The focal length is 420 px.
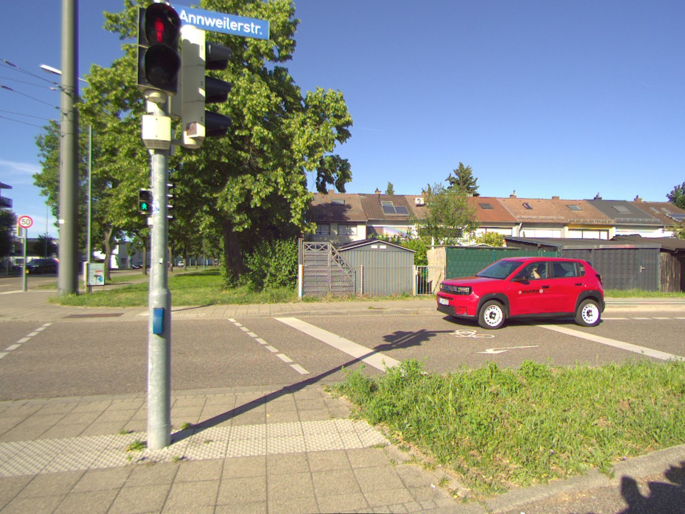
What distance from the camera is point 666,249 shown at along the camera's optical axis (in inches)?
688

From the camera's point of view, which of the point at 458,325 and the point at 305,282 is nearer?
the point at 458,325

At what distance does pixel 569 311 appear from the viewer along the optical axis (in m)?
9.61

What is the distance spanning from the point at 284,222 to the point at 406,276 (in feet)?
36.2

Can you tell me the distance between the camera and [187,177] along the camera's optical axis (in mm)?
13228

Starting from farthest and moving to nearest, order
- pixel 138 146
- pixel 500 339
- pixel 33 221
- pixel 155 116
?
pixel 33 221 → pixel 138 146 → pixel 500 339 → pixel 155 116

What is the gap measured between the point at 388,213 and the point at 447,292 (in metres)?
29.5

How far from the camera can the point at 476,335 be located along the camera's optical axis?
25.4 feet

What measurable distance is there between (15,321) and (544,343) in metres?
10.6

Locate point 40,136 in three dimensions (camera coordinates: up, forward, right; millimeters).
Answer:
(7709, 29067, -20171)

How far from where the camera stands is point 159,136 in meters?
3.09

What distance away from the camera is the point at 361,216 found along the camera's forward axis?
1448 inches

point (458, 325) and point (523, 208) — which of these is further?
point (523, 208)

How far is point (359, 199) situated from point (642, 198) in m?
32.0

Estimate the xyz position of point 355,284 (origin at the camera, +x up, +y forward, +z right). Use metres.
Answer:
(-0.86, 14.02, 0.46)

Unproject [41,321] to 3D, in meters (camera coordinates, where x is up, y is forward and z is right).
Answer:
(-1.30, 9.09, -6.31)

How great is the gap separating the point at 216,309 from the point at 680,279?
63.2 feet

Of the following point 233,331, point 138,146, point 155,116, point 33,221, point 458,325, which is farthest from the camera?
point 33,221

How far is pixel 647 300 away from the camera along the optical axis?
42.3 feet

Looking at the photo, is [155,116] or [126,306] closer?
[155,116]

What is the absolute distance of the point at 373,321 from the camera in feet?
29.9

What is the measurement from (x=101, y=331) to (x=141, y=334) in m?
0.73

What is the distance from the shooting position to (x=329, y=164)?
17189 millimetres
